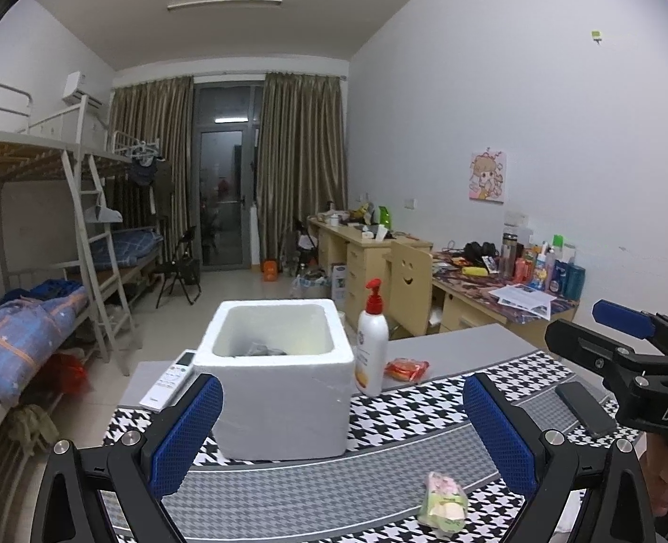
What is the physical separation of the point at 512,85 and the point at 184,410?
1870mm

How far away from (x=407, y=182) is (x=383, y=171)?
51.7cm

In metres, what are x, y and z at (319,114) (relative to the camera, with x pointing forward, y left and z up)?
(3.564, 0.207, 2.138)

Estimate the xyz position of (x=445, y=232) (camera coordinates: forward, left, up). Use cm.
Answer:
(195.4, -79.1, 28.6)

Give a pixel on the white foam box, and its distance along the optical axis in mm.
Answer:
(275, 378), 281 mm

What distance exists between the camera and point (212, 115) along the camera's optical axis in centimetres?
331.2

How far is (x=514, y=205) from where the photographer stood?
1324 millimetres

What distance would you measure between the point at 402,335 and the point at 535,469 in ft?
5.356

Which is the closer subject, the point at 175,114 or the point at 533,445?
the point at 533,445

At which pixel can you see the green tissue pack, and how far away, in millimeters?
(443,502), 229 millimeters

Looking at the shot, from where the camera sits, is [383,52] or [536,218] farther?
[383,52]

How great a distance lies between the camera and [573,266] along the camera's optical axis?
952 millimetres

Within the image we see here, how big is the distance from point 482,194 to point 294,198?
2.659m

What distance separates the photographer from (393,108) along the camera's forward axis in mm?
2499

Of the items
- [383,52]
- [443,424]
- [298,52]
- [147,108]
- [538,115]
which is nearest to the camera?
[443,424]

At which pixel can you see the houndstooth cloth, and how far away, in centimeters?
(387,425), 39.2 centimeters

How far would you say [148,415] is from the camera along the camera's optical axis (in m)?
0.363

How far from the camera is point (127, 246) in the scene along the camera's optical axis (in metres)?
2.644

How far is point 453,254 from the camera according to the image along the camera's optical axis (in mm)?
1561

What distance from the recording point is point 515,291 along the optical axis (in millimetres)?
1018
